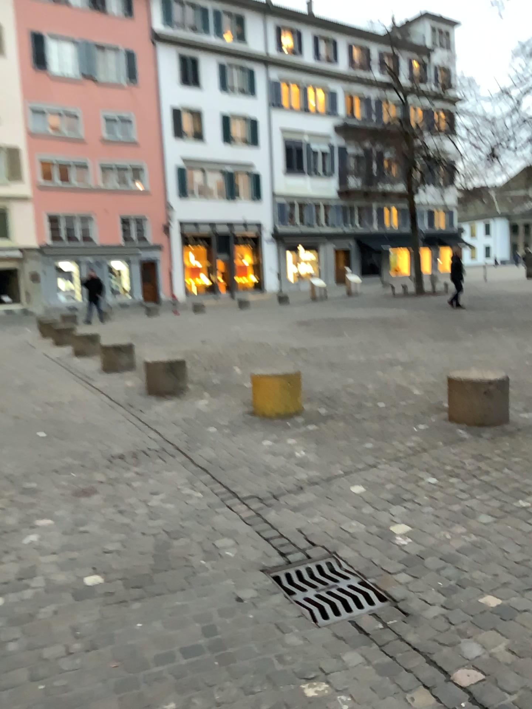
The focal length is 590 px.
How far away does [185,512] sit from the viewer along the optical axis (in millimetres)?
3420

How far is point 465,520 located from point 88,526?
2.03 metres

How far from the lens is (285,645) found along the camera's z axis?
218 centimetres

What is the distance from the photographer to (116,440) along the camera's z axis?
4871mm

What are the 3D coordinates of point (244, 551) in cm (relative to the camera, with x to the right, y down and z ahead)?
(-10, 102, 294)

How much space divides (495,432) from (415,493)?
51.9 inches

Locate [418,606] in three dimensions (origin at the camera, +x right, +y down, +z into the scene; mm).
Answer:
(624, 1056, 2396)

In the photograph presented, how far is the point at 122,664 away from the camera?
2074 millimetres

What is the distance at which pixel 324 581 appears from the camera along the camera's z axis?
2641 mm

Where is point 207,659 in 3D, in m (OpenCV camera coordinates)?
(-0.20, 1.11, 2.09)

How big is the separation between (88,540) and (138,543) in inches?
10.6

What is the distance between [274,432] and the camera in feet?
15.9

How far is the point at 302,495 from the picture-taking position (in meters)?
3.61

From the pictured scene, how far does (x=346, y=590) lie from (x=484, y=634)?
1.97 feet

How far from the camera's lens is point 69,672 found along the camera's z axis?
80.2 inches

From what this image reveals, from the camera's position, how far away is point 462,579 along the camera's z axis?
8.40ft
